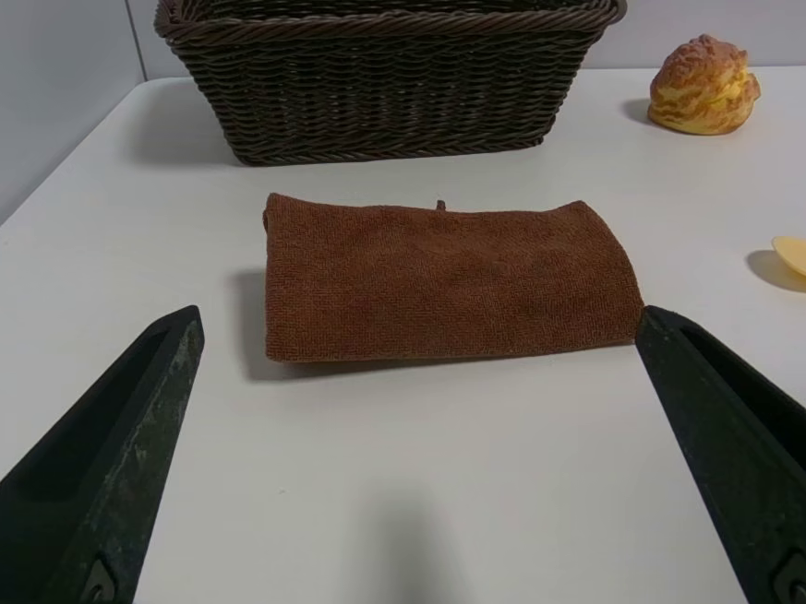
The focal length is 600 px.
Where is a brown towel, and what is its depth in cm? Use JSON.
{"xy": [397, 282], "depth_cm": 25.6}
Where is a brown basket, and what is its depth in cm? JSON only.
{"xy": [340, 79], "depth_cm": 37.7}
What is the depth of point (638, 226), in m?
0.355
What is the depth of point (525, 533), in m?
0.205
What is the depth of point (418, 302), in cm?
25.3
